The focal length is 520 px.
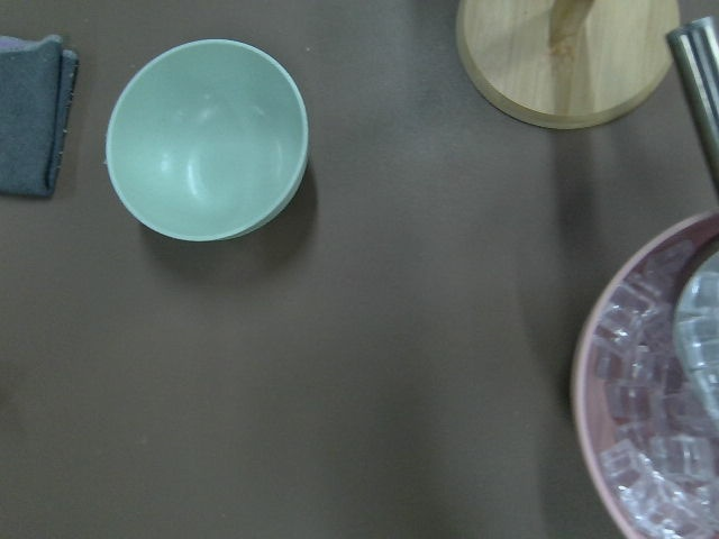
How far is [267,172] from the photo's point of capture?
37.3 centimetres

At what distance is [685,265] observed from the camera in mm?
267

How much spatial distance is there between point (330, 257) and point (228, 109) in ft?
0.43

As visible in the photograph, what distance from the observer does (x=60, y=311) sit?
0.39 meters

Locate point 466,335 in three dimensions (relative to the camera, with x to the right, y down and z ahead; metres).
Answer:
(0.072, 0.046, 0.353)

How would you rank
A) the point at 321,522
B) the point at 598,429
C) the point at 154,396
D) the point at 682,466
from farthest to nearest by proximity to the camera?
the point at 154,396 > the point at 321,522 > the point at 598,429 > the point at 682,466

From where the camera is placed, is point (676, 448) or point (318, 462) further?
point (318, 462)

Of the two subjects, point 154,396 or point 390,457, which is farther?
point 154,396

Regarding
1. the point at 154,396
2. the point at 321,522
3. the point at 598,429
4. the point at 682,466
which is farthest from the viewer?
the point at 154,396

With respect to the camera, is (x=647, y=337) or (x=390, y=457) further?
(x=390, y=457)

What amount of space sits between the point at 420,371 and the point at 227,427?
141 mm

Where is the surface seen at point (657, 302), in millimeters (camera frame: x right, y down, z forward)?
(159, 19, 279)

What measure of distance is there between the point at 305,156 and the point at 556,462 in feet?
0.83

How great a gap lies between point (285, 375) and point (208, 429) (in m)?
0.07

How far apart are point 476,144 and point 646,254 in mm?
155

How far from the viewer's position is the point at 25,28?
42.6 cm

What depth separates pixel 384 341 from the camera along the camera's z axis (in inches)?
14.12

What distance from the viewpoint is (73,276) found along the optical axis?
392 millimetres

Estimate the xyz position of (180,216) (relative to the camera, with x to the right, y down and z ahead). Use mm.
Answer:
(-123, -35, 354)

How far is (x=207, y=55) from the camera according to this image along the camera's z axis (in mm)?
349

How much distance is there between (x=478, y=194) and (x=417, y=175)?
0.147 feet

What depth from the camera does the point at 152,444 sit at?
368 mm

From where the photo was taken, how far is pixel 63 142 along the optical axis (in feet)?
1.34
